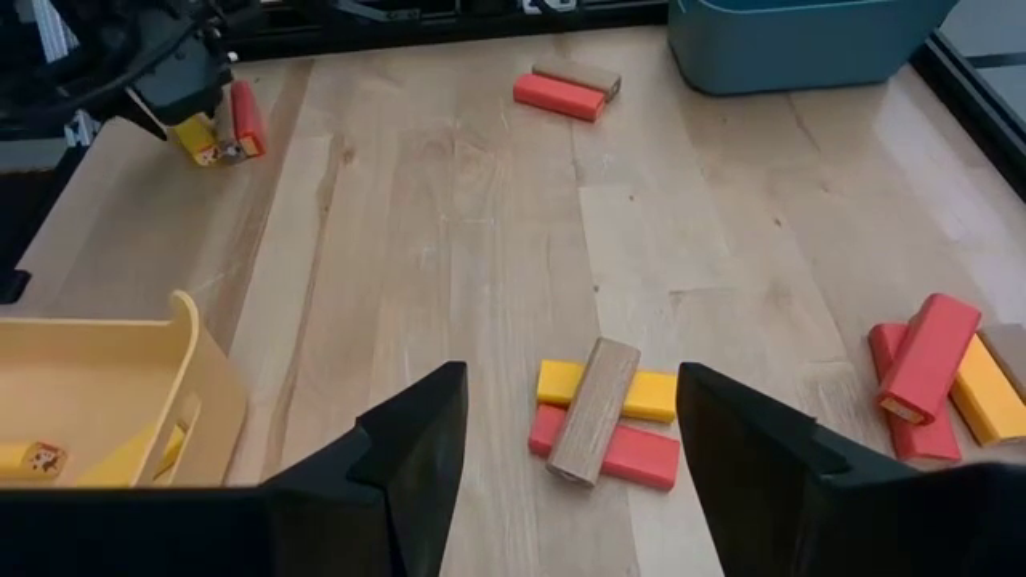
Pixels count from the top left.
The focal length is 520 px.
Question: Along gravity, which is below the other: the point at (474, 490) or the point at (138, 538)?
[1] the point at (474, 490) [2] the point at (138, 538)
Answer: 1

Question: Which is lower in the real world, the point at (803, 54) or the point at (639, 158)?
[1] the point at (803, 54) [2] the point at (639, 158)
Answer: 2

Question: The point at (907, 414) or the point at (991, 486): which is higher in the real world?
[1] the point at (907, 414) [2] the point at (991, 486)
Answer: 2

